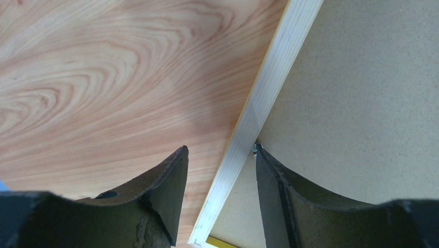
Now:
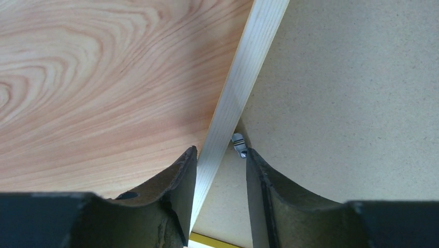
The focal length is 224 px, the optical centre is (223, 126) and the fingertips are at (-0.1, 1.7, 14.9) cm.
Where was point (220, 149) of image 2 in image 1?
[241, 158]
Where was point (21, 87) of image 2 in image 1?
[67, 93]
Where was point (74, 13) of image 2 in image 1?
[118, 30]
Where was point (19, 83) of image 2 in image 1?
[66, 89]
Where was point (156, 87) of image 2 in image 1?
[184, 96]
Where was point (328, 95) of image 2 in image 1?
[348, 111]
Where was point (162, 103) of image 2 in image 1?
[189, 111]
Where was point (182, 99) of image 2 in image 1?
[207, 109]
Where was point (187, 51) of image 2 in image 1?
[214, 65]
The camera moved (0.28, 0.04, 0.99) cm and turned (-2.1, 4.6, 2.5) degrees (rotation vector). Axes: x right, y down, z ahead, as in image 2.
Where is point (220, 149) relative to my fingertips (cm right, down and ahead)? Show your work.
Same point in image 1: (241, 158)
Lens distortion: small
Corrected for the turn = (241, 158) rotated by (2.1, -4.6, -2.5) degrees = (224, 149)
Disparity in x = 224 - 220 = 4 px, too small to triangulate
Depth ≈ 14.2 cm
Right of the camera = (x - centre x) · depth / focal length = (220 - 223) · 14.2 / 224 = -0.2 cm
Down from the camera = (y - centre y) · depth / focal length = (149 - 126) · 14.2 / 224 = 1.5 cm
From the fingertips = (right, down, depth) - fingertips = (-0.2, 1.5, 14.2) - (-0.1, 1.7, 14.9) = (-0.1, -0.2, -0.7) cm
Between the fingers? yes
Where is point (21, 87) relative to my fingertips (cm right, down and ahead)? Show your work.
Same point in image 1: (67, 93)
Lens distortion: small
Corrected for the turn = (67, 93) rotated by (2.1, -4.6, -2.5) degrees = (36, 90)
Disparity in x = 36 - 21 = 15 px
Pixels from centre = 36 - 223 = -187 px
Depth = (focal length · move right - pixels from centre · move ahead) / disparity = (224 · 0.28 - (-187) · 0.99) / 15 = (62.72 - (-185.13)) / 15 = 247.85 / 15 = 16.5 cm
Right of the camera ≈ -15.1 cm
Down from the camera ≈ -2.9 cm
From the fingertips = (right, down, depth) - fingertips = (-15.1, -2.9, 16.5) - (-0.1, 1.7, 14.9) = (-15.0, -4.6, 1.6) cm
Between the fingers? no
